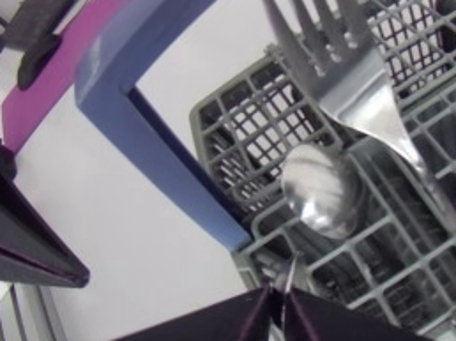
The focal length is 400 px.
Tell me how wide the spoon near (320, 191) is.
I'd estimate 23 mm.
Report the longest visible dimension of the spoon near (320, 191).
Looks like 33 mm.
